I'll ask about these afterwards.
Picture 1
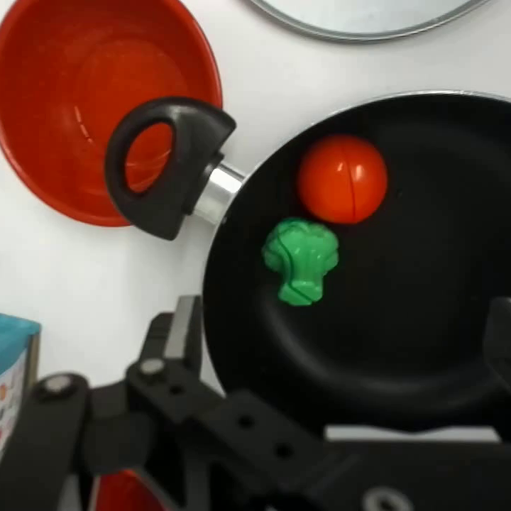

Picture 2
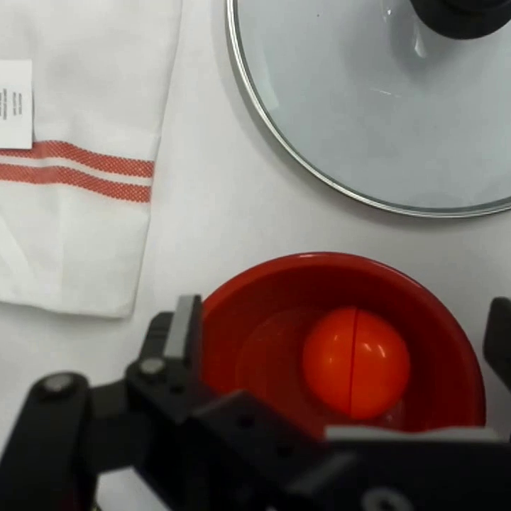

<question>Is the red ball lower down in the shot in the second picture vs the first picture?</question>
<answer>yes</answer>
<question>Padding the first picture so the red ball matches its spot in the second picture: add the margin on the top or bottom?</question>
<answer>top</answer>
